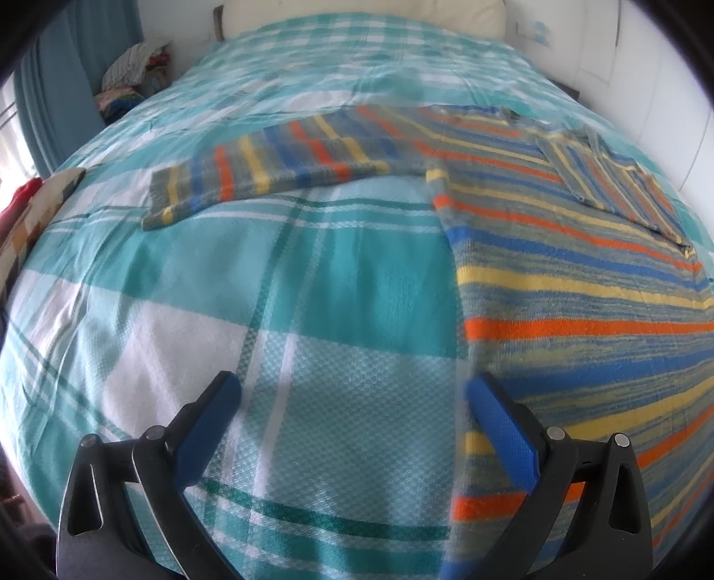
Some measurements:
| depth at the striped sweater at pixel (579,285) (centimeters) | 12 |
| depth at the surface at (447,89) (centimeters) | 31 |
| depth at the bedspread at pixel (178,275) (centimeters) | 14 |
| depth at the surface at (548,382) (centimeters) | 9 |
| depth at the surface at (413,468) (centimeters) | 9 |
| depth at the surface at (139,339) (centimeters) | 12 |
